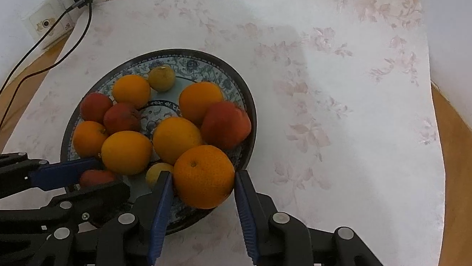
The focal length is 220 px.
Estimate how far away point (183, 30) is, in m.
0.27
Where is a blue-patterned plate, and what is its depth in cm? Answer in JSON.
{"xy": [193, 66], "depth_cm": 20.8}
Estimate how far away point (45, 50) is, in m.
0.35
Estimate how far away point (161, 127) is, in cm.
14.8
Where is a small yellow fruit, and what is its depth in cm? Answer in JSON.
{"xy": [160, 77], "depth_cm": 19.4}
